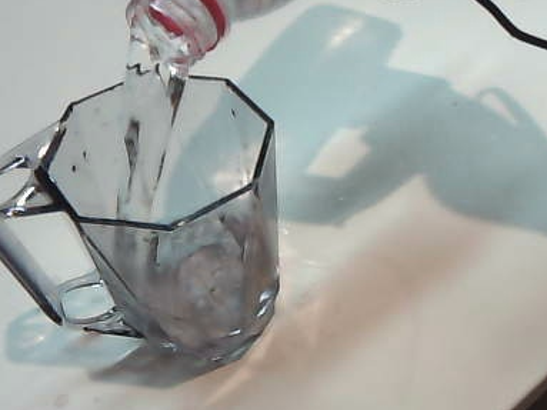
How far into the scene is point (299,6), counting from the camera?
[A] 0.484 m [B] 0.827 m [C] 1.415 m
[A] 0.484 m
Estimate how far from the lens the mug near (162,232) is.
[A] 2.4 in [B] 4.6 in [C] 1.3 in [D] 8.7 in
[D] 8.7 in
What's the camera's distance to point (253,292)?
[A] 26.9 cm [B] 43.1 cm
[A] 26.9 cm
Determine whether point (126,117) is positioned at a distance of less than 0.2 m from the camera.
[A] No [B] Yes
[A] No
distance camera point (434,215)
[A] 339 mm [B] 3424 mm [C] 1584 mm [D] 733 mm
[A] 339 mm
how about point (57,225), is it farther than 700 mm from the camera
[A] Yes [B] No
[B] No
